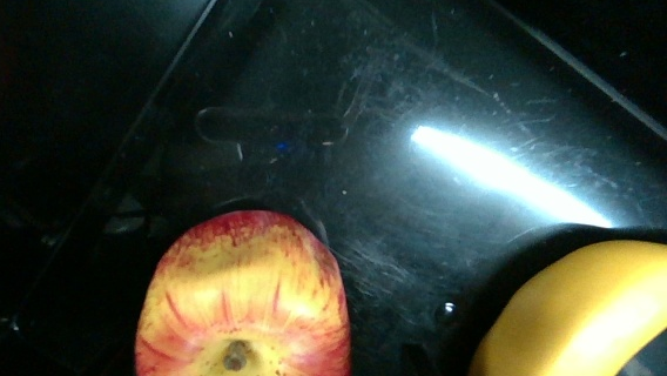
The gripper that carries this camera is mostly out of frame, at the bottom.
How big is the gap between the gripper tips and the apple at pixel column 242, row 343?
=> My estimate: 0.045 m.
